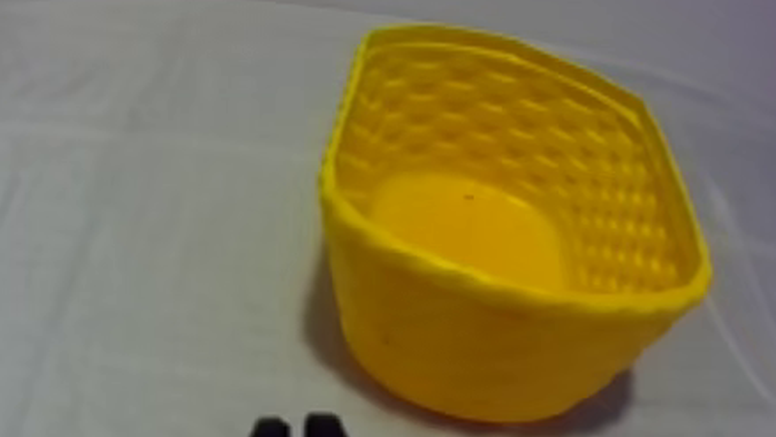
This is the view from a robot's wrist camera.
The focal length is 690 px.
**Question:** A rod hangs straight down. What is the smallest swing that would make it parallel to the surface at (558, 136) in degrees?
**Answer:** 8

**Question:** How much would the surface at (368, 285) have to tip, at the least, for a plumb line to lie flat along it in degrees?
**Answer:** 10

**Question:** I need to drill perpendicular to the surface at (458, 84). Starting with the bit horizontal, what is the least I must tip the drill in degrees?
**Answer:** 4

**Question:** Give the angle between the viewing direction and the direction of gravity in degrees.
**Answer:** 51

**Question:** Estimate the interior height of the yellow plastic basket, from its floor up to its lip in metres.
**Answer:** 0.100

